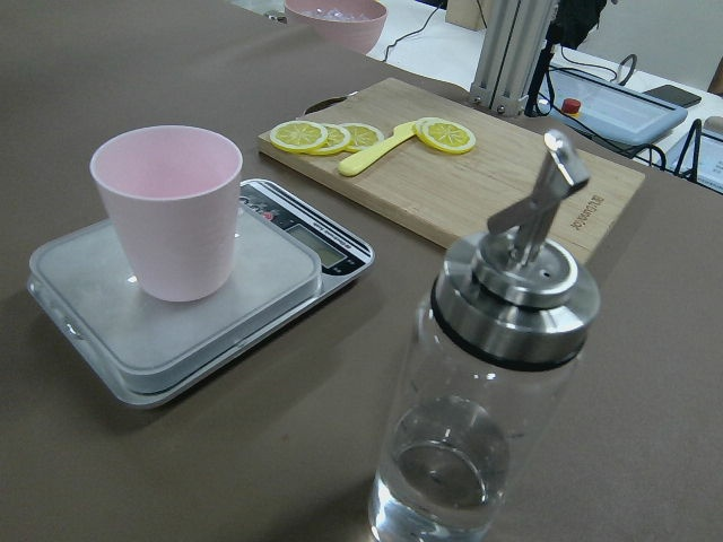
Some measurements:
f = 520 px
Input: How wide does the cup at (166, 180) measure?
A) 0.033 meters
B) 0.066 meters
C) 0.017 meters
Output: B
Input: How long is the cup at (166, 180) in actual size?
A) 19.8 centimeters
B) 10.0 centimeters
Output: B
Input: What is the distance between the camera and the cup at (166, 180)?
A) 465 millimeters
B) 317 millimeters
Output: B
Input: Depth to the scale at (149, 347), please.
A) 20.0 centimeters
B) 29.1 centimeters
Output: B
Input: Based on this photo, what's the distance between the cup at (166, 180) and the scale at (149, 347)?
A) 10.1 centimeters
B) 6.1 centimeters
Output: A
